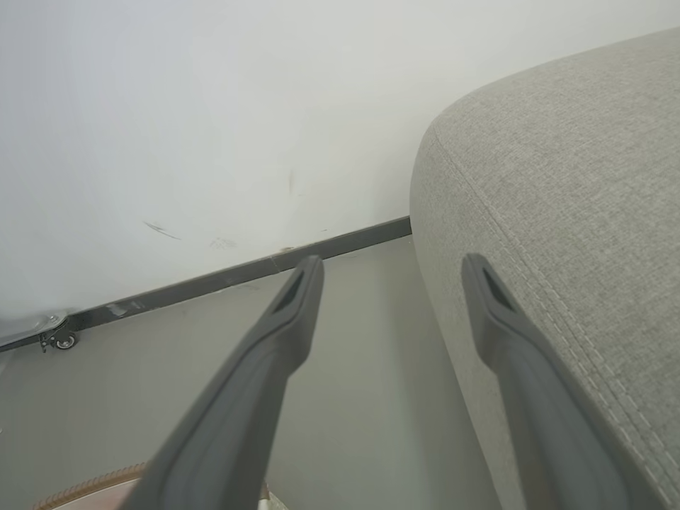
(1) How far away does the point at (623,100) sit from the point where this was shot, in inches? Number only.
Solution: 8.1
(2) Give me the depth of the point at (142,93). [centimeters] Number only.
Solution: 54.8
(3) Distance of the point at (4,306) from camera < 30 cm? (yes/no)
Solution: no
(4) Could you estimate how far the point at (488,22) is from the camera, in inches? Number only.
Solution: 19.5
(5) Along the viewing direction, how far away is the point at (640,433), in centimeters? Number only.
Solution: 10.8
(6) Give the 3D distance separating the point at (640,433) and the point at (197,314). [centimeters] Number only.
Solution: 76.3
